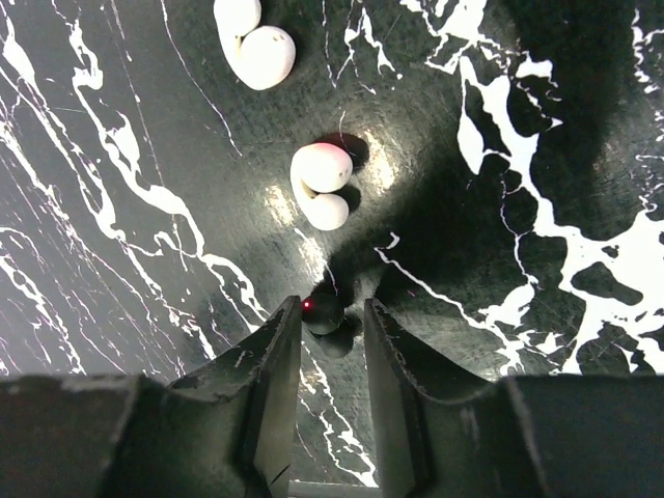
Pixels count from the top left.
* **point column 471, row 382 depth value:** 3 in
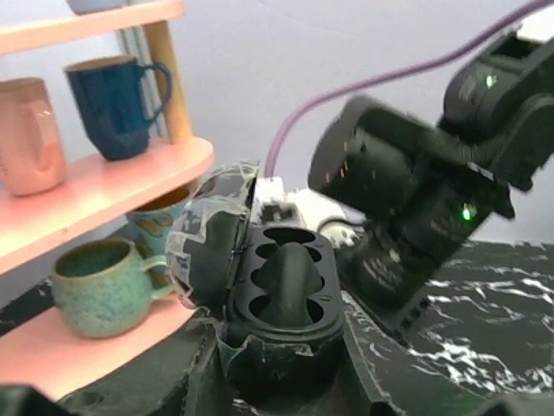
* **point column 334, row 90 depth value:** 31 in
